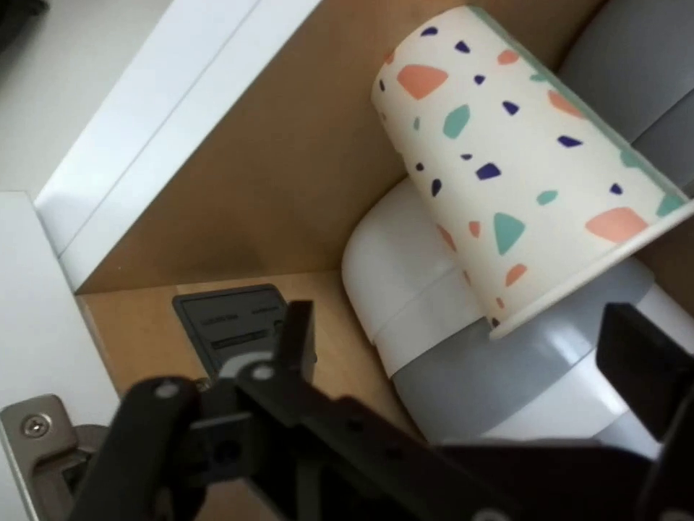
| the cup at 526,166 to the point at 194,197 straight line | 13.0 cm |
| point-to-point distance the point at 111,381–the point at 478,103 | 17.8 cm |
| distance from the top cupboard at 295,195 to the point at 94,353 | 11.5 cm |
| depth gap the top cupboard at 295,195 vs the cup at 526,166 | 9.2 cm |
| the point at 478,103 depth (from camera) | 18.4 cm |
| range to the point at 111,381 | 21.6 cm |
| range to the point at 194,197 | 21.9 cm |
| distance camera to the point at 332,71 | 19.6 cm |
